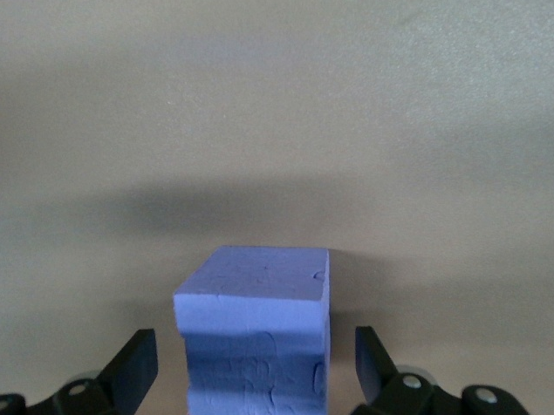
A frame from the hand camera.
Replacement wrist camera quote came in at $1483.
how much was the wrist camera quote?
$1483
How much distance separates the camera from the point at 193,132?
around 0.178 m
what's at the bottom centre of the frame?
a purple block
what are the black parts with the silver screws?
the gripper's fingers
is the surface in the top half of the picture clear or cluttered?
It's clear, with nothing sitting on it.
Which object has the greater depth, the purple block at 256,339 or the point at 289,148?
the point at 289,148
